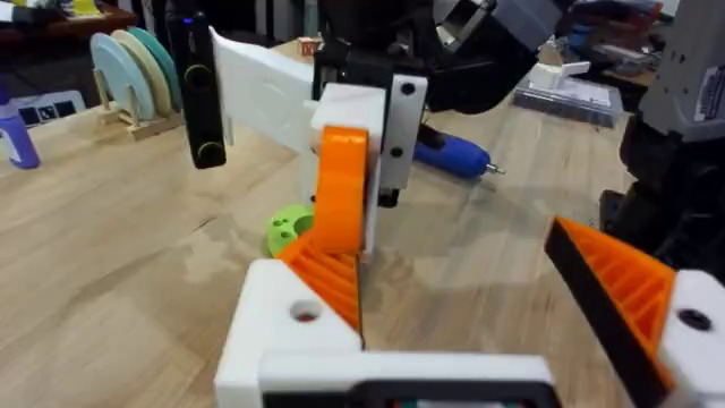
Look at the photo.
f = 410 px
(1) From where this photo was taken, how far away is the holder located at (281, 230)? Give it in centimeters. Digits only.
Solution: 39.9
(2) Straight-line distance, the spot at pixel (510, 76) to the holder located at (281, 230)? Give it in centimeters. Digits only.
Solution: 24.3
(3) Give me the depth of the spot at pixel (606, 380). Give it in centimeters. Digits only.
Solution: 33.0
(4) Can you tell if the spot at pixel (605, 23) is more than 90 centimetres away from the camera?
Solution: Yes.
(5) closer to camera: the spot at pixel (158, 260) or the spot at pixel (33, 387)?
Solution: spot at pixel (33, 387)
(6) What depth would a depth sensor at the camera report for the spot at pixel (510, 76)? Give it in centimeters. Digits only.
Solution: 33.1
(7) Give the depth of the spot at pixel (337, 389) relative to the camera. Give it in centimeters. Digits only.
Solution: 9.1
